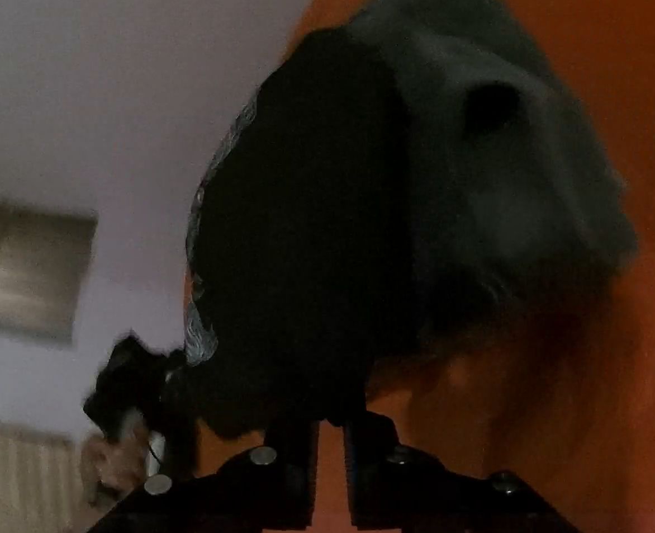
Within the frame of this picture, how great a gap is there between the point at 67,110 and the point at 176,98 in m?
0.374

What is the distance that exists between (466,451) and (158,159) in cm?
110.2

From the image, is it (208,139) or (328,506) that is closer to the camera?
(328,506)

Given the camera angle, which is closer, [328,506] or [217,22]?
[328,506]

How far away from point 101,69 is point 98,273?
0.796 m

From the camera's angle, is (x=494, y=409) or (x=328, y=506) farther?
(x=328, y=506)

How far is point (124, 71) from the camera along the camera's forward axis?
0.661 meters

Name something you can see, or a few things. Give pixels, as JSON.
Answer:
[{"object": "white wall", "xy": [52, 59]}, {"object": "cloth", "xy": [510, 154]}, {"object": "window", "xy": [1, 265]}]

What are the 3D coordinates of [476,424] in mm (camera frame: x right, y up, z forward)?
(83, -86, 163)

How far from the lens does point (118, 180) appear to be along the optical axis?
40.40 inches

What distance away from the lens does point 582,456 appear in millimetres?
105

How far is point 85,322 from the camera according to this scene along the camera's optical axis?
1033mm

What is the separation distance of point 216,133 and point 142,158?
10.92 inches

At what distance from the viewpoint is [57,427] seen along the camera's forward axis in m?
0.811

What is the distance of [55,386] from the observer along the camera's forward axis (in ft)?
2.874

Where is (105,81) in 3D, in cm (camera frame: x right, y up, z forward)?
(-58.6, 50.6, 67.7)

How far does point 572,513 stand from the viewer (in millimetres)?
98

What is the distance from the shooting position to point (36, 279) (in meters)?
1.003
